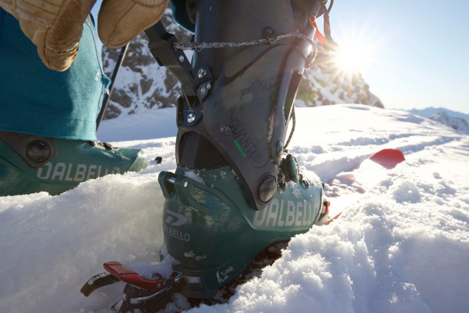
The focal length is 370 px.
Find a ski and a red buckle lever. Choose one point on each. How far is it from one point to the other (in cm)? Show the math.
Ski: pixel (363, 180), depth ≈ 73.8 cm
Red buckle lever: pixel (132, 276), depth ≈ 32.0 cm
Difference in the image plane ≈ 34.6 cm
Depth difference = 73.8 - 32.0 = 41.8 cm
Straight-line distance = √(difference in the image plane² + depth difference²) = √(34.6² + 41.8²) = 54.3 cm
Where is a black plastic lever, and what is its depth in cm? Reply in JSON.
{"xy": [172, 57], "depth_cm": 34.7}
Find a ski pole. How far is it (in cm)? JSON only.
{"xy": [111, 85], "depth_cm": 81.5}
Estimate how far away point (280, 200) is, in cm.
42.6
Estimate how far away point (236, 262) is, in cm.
38.9
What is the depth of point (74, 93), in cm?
55.2
